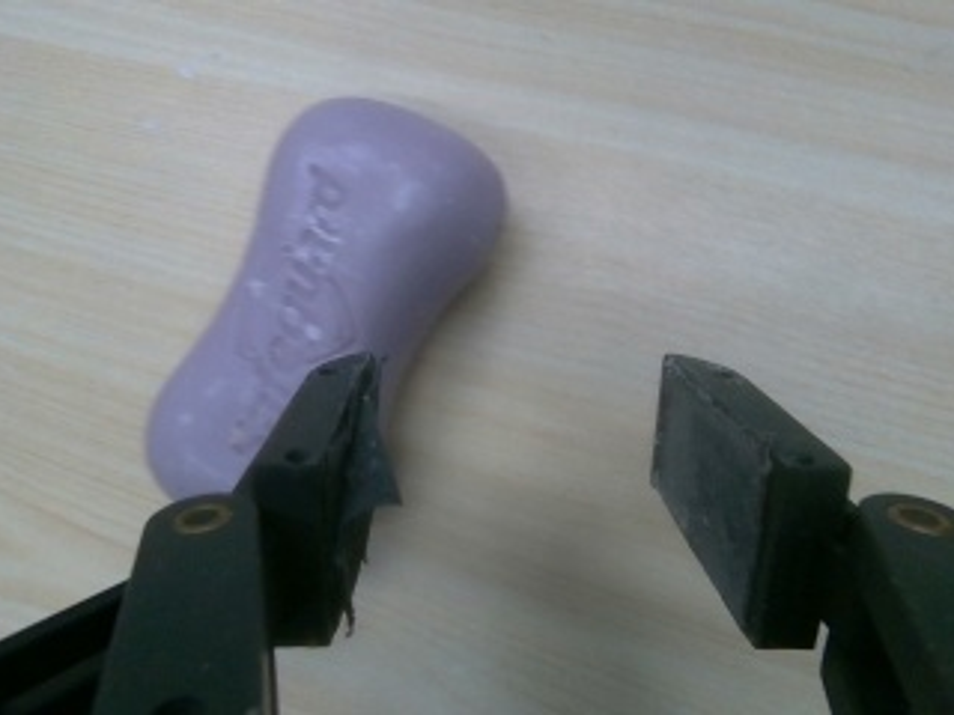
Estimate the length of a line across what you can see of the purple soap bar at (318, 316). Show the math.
Actual span ≈ 3.8 cm
Endpoints: (235, 277), (410, 360)
Span in the image = √((410 − 235)² + (360 − 277)²) = 194 px
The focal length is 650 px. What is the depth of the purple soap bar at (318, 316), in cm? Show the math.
Distance = focal length × actual span / span in the image = 650 × 3.8 / 194 = 12.7 cm
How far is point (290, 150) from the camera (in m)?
0.127
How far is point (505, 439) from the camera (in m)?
0.146
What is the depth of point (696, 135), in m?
0.144
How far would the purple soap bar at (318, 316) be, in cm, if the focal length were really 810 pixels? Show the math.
Distance = focal length × actual span / span in the image = 810 × 3.8 / 194 = 15.9 cm
